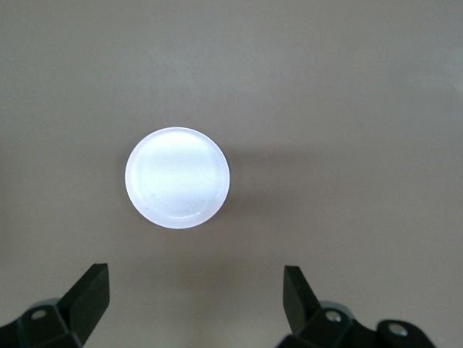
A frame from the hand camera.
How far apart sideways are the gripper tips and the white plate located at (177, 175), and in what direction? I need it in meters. Maybe 0.060 m to the left.
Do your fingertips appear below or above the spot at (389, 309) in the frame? The fingertips appear above the spot at (389, 309) in the frame.
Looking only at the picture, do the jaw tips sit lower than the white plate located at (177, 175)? Yes.
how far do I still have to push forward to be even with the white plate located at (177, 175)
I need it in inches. Roughly 15.0 in ahead of the tips.
